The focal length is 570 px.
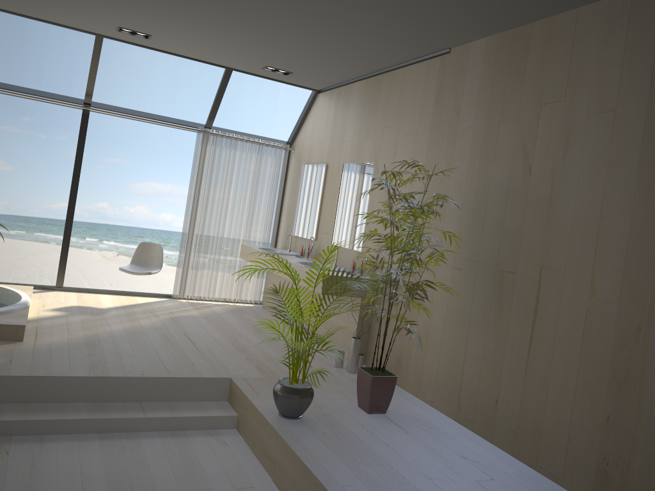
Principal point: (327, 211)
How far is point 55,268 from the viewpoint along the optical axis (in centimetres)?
1564

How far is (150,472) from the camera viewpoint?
10.2 feet

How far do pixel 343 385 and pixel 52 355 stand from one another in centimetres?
212

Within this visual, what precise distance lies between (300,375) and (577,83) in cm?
288

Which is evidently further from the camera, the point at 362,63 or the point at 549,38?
the point at 362,63

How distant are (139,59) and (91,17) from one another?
11772 millimetres

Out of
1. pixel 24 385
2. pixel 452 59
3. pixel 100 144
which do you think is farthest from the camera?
pixel 100 144

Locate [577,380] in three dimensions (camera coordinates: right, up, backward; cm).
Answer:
(137, -92, -310)

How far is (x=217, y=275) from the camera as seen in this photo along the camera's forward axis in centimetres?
697

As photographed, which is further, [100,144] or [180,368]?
[100,144]

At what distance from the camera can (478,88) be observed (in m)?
4.18

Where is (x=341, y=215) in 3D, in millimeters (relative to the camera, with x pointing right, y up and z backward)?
(149, -37, -5877)

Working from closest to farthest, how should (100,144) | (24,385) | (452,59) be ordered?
(24,385), (452,59), (100,144)

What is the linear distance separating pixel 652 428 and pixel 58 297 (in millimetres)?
5475

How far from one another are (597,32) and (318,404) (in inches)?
115

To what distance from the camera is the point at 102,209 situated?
1605 cm

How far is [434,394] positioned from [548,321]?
120cm

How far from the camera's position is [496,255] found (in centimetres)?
379

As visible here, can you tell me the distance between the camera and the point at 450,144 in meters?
4.39

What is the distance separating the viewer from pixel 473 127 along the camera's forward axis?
4.17m

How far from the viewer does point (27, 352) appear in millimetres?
4014

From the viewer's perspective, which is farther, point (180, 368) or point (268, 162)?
point (268, 162)

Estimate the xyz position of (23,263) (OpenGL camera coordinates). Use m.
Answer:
(-8.19, -1.39, -15.24)
